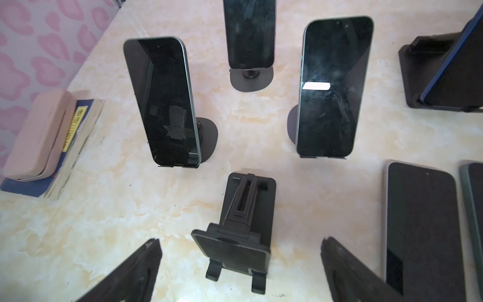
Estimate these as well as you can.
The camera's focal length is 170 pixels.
[request] Which vertical edge of the frame is the closest one to the pink case near (59, 107), left or right? Return JSON.
[reply] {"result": "left"}
[request] To keep the part of the pink case near (59, 107) in the shot while discarding one half, right or left, which half goes? Return JSON.
[reply] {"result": "right"}
